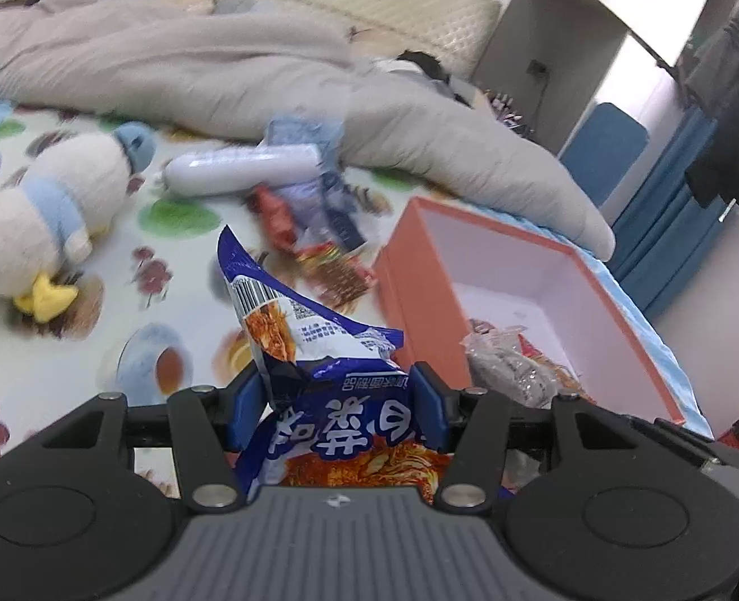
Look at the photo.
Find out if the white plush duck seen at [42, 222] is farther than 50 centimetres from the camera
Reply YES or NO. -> NO
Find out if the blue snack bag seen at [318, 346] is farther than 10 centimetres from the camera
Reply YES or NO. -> YES
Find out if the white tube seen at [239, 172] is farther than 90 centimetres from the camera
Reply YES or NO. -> NO
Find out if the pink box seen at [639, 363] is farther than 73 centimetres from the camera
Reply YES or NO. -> NO
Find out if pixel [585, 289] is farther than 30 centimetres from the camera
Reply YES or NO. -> YES
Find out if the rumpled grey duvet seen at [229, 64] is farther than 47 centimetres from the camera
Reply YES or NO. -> YES
